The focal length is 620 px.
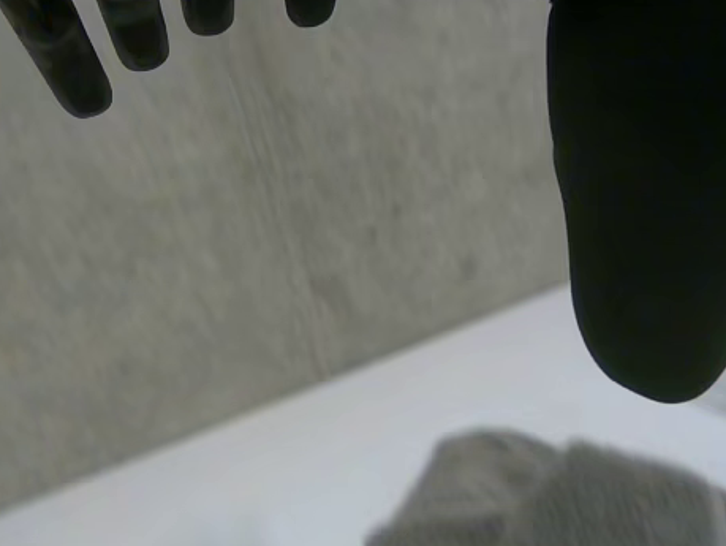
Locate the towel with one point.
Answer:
[584, 542]

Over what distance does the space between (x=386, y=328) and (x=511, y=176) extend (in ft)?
0.815

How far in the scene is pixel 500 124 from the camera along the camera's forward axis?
30.33 inches

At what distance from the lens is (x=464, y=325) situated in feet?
2.575

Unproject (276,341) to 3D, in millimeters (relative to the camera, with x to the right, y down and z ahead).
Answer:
(-98, 76, 696)

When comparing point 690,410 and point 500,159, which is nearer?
point 690,410

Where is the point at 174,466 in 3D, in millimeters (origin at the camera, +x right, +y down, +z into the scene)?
(-190, 195, 619)

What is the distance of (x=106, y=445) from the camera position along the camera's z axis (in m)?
0.639

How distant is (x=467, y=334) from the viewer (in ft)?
2.497

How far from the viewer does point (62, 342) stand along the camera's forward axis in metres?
0.608

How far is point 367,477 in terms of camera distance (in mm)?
533

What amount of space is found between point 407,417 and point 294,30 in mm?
418

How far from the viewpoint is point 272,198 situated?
672 millimetres

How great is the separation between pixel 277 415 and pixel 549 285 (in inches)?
15.72

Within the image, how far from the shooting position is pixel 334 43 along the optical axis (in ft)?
2.215

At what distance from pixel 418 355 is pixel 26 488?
440 millimetres
